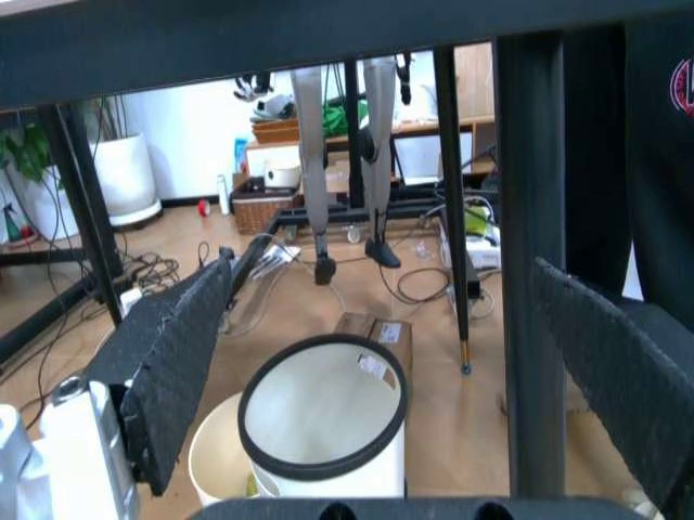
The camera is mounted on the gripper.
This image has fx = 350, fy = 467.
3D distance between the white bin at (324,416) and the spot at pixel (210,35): 0.49 metres
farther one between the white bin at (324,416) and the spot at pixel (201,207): The spot at pixel (201,207)
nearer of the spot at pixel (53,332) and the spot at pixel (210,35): The spot at pixel (210,35)
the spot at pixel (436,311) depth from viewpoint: 1.42 metres
